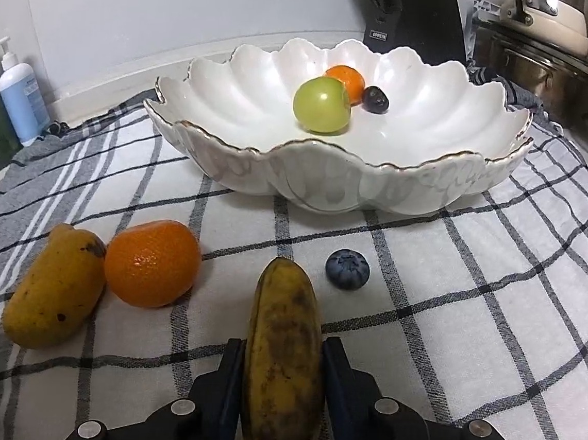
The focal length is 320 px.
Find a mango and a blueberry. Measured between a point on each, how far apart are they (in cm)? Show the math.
Mango: pixel (54, 288), depth ≈ 12.3 cm
Blueberry: pixel (347, 268), depth ≈ 14.8 cm
Difference in the image plane ≈ 13.9 cm
Depth difference = 14.8 − 12.3 = 2.5 cm
Total distance = √(difference in the image plane² + depth difference²) = √(13.9² + 2.5²) = 14.1 cm
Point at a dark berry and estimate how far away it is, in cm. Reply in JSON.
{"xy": [375, 99], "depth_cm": 27.1}
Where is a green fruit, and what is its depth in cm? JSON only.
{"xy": [322, 106], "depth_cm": 22.4}
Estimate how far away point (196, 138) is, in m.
0.134
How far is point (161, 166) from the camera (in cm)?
24.9
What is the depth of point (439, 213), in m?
0.191
